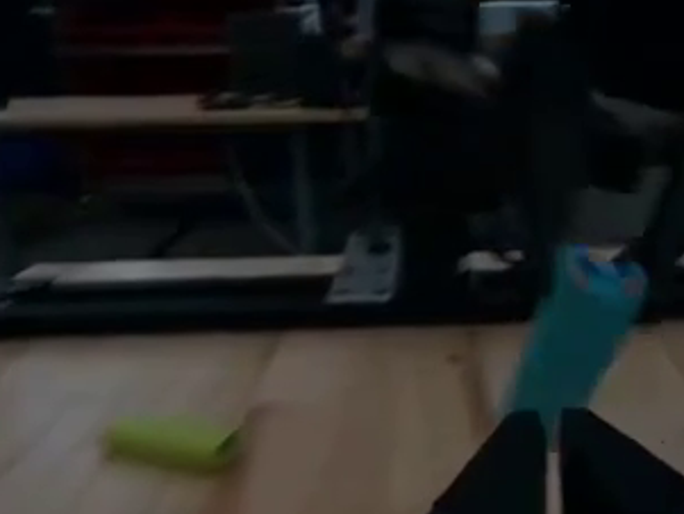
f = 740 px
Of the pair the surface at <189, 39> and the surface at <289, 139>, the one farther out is the surface at <189, 39>.
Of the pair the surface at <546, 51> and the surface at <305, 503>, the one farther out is the surface at <305, 503>.
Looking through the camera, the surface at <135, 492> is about 15.5 in away.
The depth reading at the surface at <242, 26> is 114.2 in.
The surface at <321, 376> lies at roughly 19.7 in from the camera.
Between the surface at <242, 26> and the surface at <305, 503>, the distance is 107.6 in.
